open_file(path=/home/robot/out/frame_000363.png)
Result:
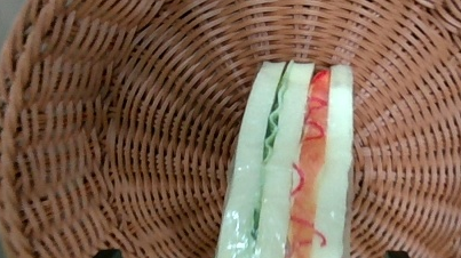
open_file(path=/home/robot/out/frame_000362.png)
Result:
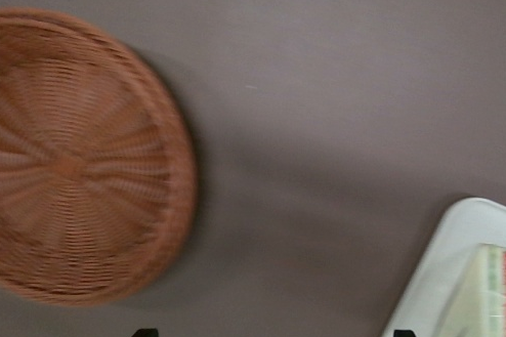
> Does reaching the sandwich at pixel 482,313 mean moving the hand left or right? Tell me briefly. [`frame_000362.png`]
I'm going with right.
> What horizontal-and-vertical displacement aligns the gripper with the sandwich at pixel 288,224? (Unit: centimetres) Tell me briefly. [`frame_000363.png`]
You'd go 1.2 centimetres right and 0.6 centimetres up.
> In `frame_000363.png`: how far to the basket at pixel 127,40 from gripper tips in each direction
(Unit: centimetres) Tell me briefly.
The basket at pixel 127,40 is 7.5 centimetres left, 7.9 centimetres up and 8.8 centimetres forward.
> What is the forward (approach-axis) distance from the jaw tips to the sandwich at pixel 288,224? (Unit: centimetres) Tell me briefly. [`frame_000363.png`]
Around 1.6 centimetres forward.
